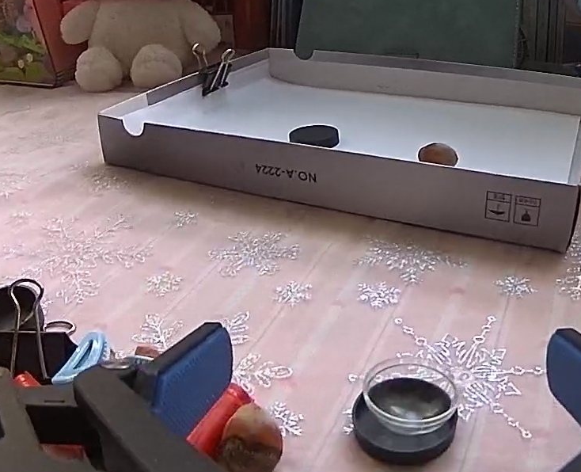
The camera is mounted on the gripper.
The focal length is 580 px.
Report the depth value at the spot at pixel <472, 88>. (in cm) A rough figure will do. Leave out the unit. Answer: 46
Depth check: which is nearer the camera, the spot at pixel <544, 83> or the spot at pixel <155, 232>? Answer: spot at pixel <155, 232>
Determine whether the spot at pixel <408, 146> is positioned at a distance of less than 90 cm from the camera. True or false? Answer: true
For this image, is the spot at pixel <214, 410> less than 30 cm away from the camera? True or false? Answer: true
